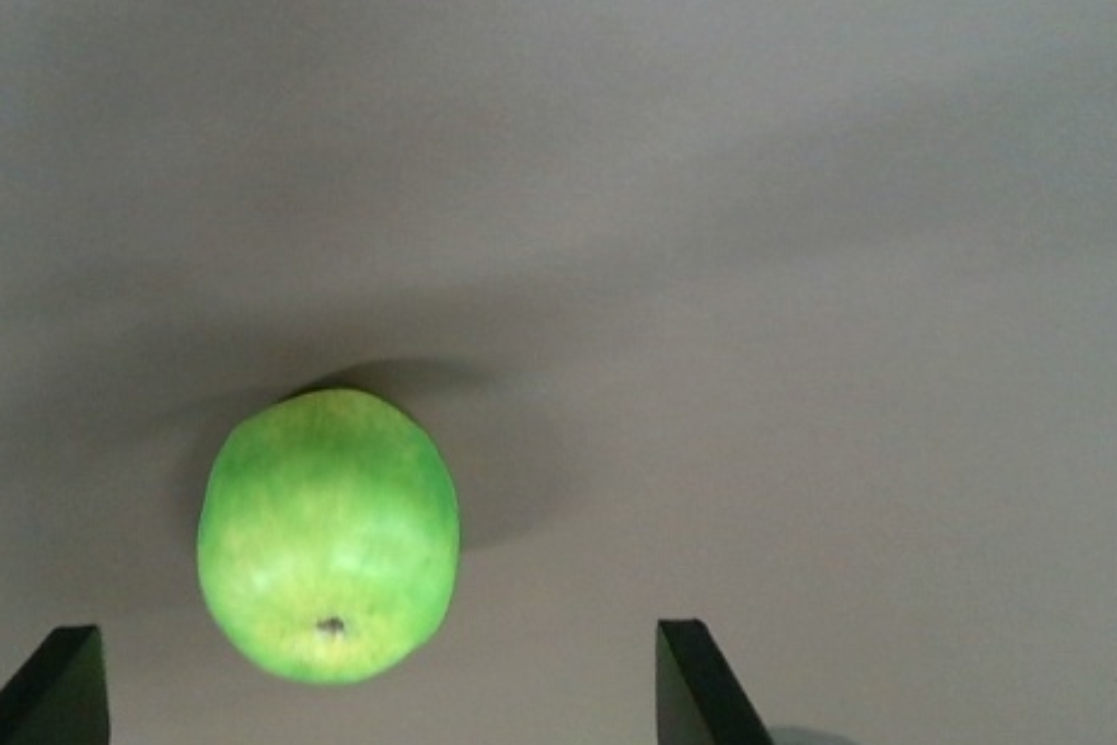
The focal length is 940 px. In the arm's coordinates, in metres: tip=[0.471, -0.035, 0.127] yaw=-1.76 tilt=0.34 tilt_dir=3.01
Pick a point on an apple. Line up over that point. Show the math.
Apple: at (330, 533)
Going straight down, the gripper lands at: (391, 297)
Offset right in the image ~ -0.017 m
Offset up in the image ~ -0.042 m
Image right, in the arm's axes = (cos(yaw), sin(yaw)) = (cos(-1.76), sin(-1.76)) = (-0.188, -0.982)
Image up, in the arm's axes = (-sin(yaw), cos(yaw)) = (0.982, -0.188)
Move = offset right * image right + offset up * image up = -0.017 * (-0.188, -0.982) + (-0.042) * (0.982, -0.188) = (-0.038, 0.025) m
New position = tip + move = (0.471, -0.035) + (-0.038, 0.025) = (0.433, -0.010) m
Distance to move = sqrt((-0.038)**2 + 0.025**2) = 0.045 m
Lined up before the move (within 0.02 m)? 0.045 >= 0.02, so no
